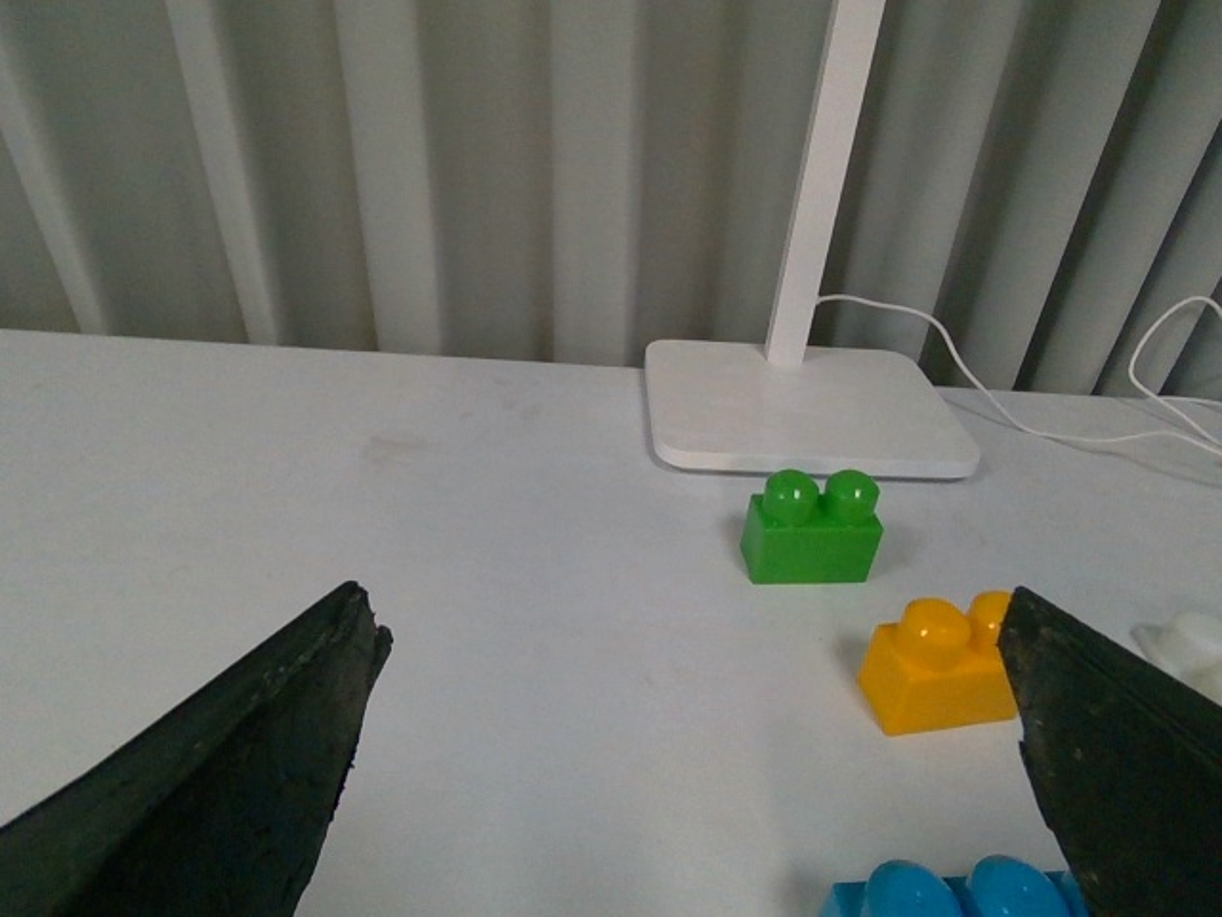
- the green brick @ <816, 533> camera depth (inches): 15.3
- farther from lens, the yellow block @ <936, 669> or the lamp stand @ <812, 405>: lamp stand
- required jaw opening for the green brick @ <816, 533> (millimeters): 70
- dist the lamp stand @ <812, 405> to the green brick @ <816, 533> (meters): 0.175
